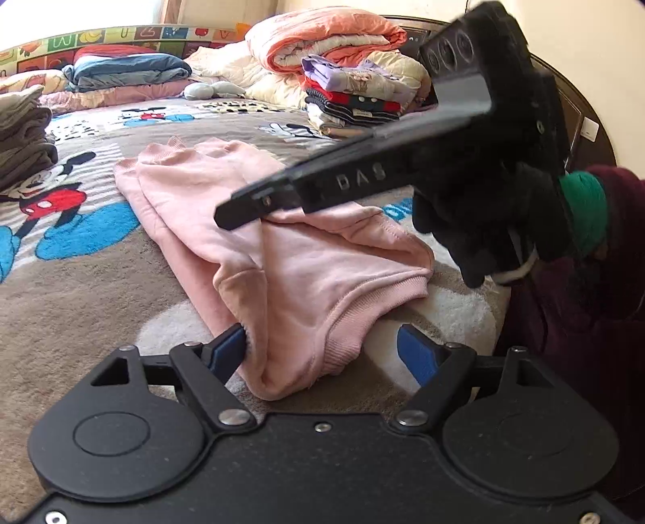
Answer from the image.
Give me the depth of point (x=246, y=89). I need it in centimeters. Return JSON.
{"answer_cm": 116.5}
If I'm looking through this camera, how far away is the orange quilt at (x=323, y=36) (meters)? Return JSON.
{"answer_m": 0.884}
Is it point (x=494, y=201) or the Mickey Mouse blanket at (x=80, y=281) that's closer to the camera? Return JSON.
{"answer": "point (x=494, y=201)"}
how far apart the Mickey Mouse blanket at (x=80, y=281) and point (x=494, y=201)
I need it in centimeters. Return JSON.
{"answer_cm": 26.1}
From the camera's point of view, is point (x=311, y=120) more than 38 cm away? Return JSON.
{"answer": true}
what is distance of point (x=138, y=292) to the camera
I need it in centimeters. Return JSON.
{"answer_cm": 16.7}
